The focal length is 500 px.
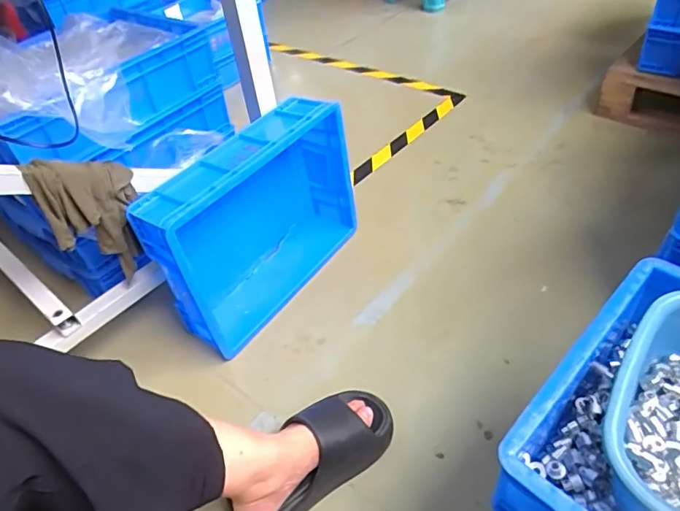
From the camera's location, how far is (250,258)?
40.15 inches

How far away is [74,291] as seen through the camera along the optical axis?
1.06 meters

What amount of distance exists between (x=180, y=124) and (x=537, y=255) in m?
0.74

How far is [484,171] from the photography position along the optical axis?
120.6cm

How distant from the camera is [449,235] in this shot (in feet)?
3.49

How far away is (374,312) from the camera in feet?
3.02

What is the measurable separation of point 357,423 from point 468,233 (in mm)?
520

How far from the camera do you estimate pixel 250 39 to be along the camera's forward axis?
1152mm

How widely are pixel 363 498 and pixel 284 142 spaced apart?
1.818 feet

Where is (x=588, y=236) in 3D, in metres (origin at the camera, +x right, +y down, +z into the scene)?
(0.507, -0.038, 1.023)

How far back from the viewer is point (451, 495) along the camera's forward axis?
0.69 meters

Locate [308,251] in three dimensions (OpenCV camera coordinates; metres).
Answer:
(-0.065, -0.008, 1.053)

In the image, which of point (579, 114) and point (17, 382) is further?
point (579, 114)

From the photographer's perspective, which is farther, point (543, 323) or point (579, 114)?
point (579, 114)

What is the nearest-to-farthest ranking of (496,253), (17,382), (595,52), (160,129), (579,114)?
(17,382)
(160,129)
(496,253)
(579,114)
(595,52)

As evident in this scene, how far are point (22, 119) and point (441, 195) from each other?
82.8 centimetres

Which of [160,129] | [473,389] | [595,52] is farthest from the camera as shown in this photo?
[595,52]

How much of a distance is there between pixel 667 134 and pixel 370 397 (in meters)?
1.12

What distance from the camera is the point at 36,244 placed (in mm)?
961

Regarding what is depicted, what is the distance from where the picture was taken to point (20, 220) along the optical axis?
926mm

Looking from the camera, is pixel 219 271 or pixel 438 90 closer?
pixel 219 271

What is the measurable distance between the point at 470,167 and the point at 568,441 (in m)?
0.85

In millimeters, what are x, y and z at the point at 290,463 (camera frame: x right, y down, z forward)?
(-61, 255, 616)
